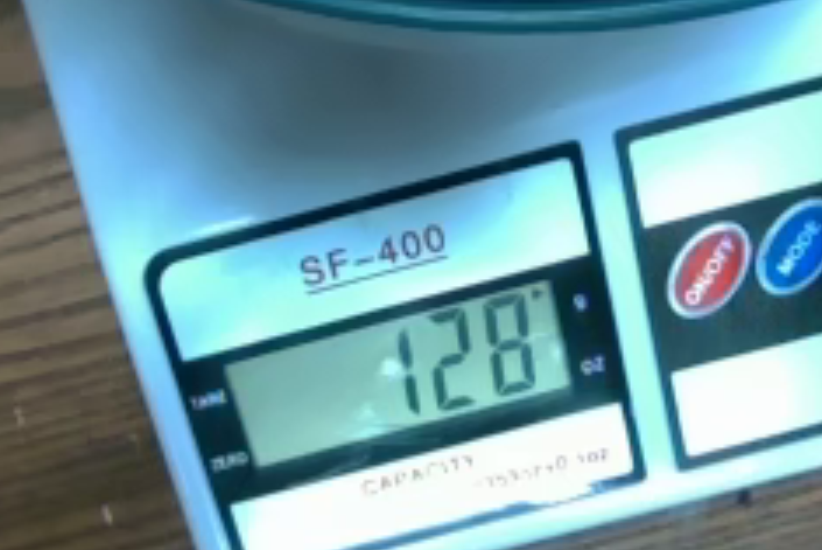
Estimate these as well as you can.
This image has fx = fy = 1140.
Query: Please estimate the real-world length of the display at pixel (470, 355), taking its longest visible dimension. (in m) Just the number.
Result: 0.05
Query: From where this photo was taken, how far away is the display at pixel (470, 355)? (in m) Just the number.
Result: 0.18
Query: How far does the white scale at pixel (547, 282) lie from the point of view of this shot? (in m) Just the number.
Result: 0.18
Query: Looking at the picture, what's the actual width of the display at pixel (470, 355)? (in m) Just the number.
Result: 0.02
